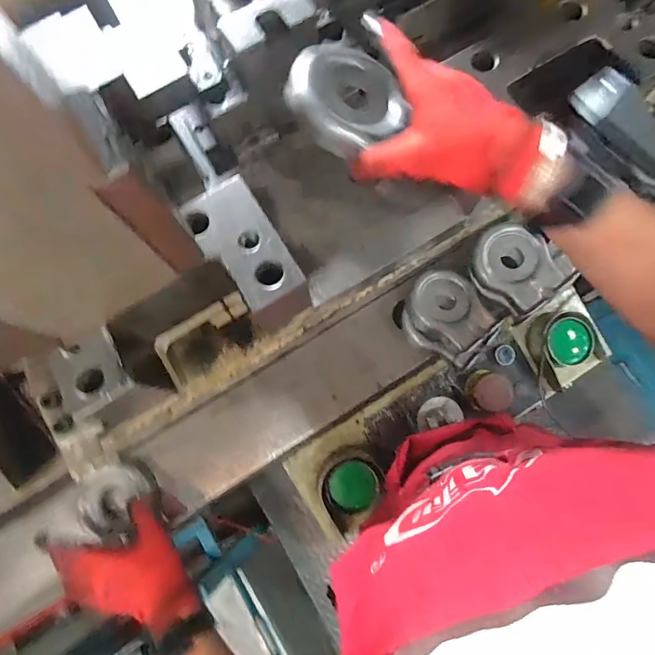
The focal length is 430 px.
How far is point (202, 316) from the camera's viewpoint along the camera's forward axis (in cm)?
54.4

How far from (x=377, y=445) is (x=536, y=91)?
0.473m

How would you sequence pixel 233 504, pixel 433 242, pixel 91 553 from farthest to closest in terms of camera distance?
pixel 233 504 > pixel 433 242 > pixel 91 553

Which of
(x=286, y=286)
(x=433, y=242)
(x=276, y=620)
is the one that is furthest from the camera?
(x=276, y=620)

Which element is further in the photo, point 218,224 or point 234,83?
point 234,83

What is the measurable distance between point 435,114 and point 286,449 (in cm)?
44.1

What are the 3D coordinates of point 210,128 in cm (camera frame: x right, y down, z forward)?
(-14.3, -24.3, 52.0)

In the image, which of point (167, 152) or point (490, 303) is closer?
point (167, 152)

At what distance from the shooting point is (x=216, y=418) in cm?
59.5

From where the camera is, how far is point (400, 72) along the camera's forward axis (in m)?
0.311

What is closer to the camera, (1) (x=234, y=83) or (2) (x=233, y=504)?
(1) (x=234, y=83)

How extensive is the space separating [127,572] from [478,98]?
1.730 feet

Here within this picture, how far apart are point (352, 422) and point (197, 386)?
0.706ft

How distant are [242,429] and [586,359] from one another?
507 mm

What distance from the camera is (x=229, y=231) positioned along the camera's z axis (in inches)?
15.83

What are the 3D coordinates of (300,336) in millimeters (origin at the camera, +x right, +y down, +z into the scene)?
(-36, 13, 583)

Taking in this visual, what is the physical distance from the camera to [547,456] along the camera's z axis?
29.0cm

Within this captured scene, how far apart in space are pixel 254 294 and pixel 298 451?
280mm

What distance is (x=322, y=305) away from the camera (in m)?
0.498

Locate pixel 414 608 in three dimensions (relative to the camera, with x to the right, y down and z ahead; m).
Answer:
(0.048, 0.156, 0.236)

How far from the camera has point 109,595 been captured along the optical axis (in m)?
0.433

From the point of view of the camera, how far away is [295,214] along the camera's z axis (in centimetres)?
51.3

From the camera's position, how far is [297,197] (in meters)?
0.517
